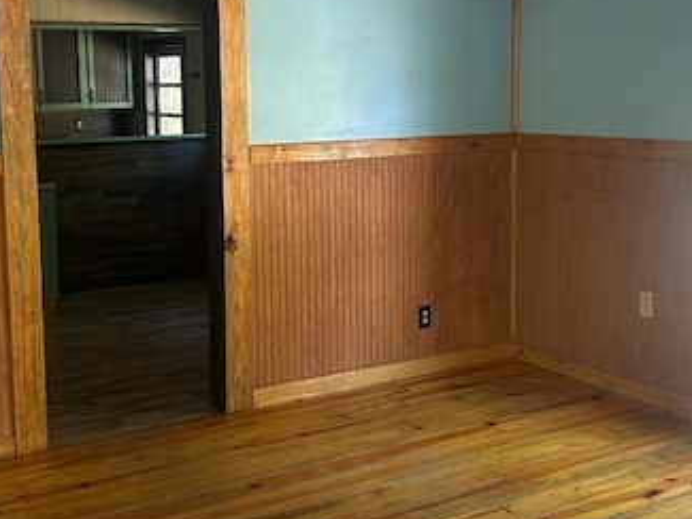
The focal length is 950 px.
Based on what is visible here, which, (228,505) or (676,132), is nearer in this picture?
(228,505)

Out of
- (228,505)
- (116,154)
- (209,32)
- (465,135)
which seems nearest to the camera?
(228,505)

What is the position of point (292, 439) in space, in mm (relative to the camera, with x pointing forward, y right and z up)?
(4030, -225, -751)

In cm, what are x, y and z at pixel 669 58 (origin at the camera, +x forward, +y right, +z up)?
(423, 144, 90)

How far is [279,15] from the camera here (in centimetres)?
424

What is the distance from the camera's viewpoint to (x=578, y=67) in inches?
184

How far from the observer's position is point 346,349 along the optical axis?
4.66 m

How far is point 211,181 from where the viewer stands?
428 cm

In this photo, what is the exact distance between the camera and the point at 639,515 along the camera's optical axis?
131 inches

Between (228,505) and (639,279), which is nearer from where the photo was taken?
(228,505)

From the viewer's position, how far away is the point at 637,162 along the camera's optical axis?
442 centimetres

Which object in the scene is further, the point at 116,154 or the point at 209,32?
the point at 116,154

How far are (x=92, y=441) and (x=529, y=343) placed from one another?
2.36 metres

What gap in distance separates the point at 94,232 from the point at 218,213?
3.06m

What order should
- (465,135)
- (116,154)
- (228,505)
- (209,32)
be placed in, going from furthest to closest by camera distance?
(116,154)
(465,135)
(209,32)
(228,505)

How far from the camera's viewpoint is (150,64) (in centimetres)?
778

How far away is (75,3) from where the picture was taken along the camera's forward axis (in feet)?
23.7

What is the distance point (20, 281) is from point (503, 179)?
100 inches

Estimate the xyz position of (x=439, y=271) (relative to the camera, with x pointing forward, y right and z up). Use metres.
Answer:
(4.91, 0.48, -0.06)

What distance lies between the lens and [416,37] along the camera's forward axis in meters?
4.66

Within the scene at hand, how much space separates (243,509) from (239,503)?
2.2 inches

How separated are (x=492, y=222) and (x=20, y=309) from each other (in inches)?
97.3

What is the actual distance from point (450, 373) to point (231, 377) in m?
1.23
